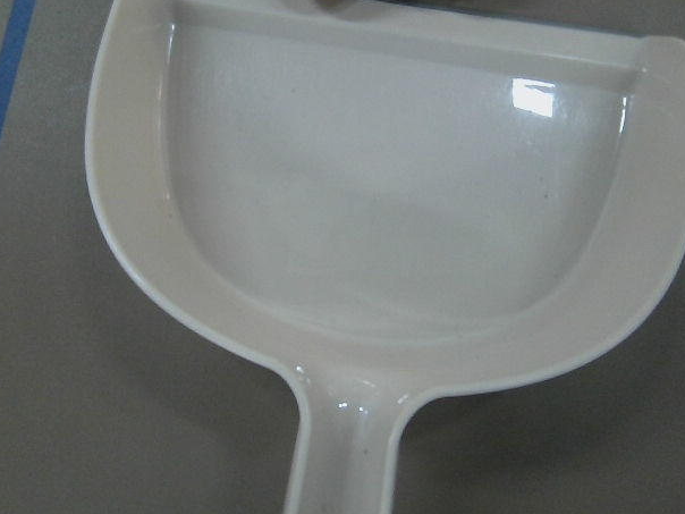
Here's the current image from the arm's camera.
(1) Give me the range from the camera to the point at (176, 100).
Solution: Roughly 23.5 centimeters.
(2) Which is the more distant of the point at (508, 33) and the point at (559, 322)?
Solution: The point at (508, 33).
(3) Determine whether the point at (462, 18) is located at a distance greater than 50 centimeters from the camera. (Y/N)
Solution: N.
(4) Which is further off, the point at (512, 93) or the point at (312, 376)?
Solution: The point at (512, 93).
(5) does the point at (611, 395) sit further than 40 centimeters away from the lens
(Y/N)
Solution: N.
